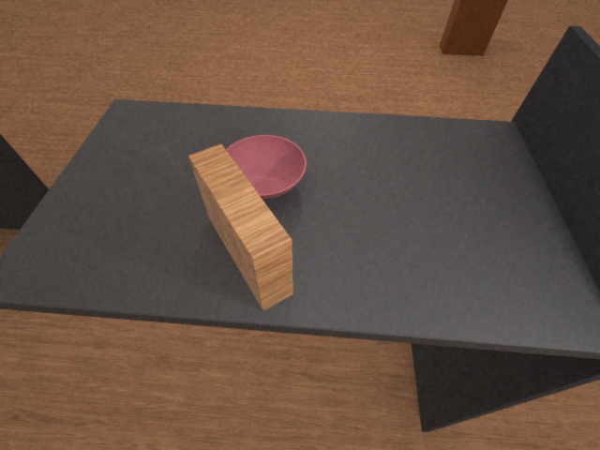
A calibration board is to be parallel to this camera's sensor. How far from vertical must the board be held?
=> roughly 53°
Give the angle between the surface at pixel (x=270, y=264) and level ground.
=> roughly 90°
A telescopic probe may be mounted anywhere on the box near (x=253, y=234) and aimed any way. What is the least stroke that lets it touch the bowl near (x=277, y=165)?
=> roughly 0.5 cm
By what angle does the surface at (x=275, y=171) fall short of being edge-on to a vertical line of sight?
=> roughly 89°
